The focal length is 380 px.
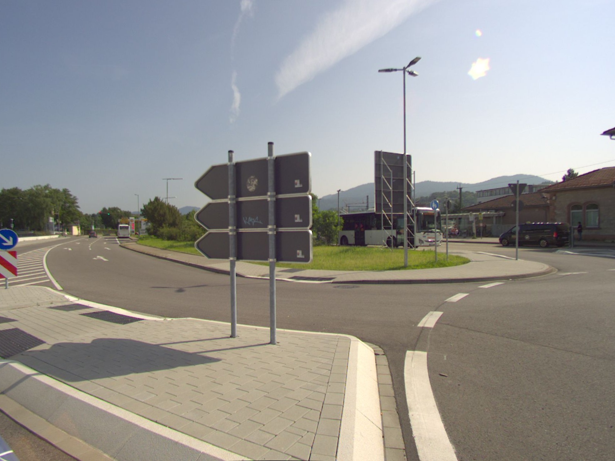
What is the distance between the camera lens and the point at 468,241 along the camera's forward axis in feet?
148

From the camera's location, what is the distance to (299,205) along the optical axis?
475 centimetres

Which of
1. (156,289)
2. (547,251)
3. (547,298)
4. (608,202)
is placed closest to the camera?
(547,298)

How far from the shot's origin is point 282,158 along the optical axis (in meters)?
4.90

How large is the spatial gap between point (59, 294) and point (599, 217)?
39.3 meters

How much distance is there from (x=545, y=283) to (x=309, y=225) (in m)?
11.2

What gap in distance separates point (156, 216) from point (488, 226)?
4570 cm

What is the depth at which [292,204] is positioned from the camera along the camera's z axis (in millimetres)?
4838

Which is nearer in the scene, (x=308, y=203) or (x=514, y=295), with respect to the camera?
(x=308, y=203)

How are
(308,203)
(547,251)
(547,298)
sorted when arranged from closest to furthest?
(308,203) → (547,298) → (547,251)

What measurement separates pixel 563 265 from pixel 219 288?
53.2 feet

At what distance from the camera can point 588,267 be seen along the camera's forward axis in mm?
17549

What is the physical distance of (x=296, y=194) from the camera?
4768mm

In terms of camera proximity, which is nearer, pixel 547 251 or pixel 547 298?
pixel 547 298

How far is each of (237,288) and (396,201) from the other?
46.5 ft

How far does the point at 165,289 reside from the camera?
12.2 meters

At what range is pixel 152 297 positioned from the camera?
34.2 feet

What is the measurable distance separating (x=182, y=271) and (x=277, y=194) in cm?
1589

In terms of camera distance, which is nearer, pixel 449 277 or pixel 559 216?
pixel 449 277

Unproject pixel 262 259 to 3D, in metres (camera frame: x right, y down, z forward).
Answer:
(-0.59, 0.36, 4.98)

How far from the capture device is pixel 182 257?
1061 inches

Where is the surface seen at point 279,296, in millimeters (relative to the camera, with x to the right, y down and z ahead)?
(-800, 1784, 10763)

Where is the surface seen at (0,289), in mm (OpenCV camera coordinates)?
(-9982, 1852, 11740)
